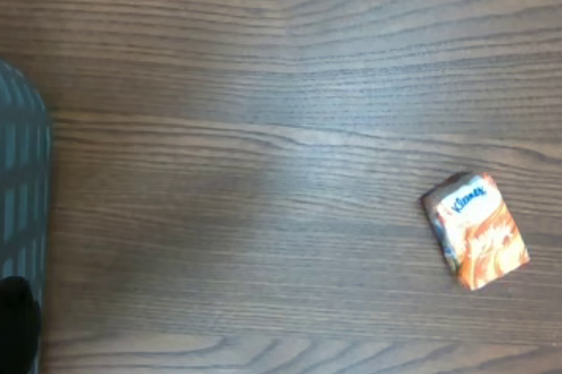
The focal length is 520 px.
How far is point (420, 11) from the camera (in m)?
0.41
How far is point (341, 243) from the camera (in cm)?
39.7
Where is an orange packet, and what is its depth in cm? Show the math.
Location: (477, 232)
Endpoints: (450, 180), (499, 277)
Span in pixels = √((499 − 450)² + (277 − 180)²) = 109 px
True span ≈ 7.9 cm
Depth = focal length × true span ÷ span in pixels = 520 × 7.9 ÷ 109 = 37.7 cm
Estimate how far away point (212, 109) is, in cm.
38.9
